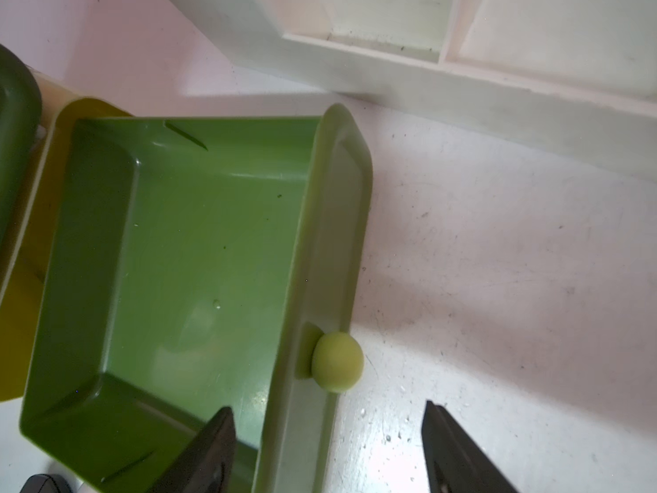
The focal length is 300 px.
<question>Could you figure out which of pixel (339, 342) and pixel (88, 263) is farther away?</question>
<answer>pixel (88, 263)</answer>
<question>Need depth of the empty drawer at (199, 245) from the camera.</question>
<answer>about 0.203 m</answer>
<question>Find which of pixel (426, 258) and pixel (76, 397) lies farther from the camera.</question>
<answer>pixel (76, 397)</answer>
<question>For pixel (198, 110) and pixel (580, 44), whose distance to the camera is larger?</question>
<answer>pixel (198, 110)</answer>
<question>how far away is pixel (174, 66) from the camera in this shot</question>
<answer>about 0.249 m</answer>
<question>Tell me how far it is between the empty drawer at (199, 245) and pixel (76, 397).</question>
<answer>about 0.139 m</answer>
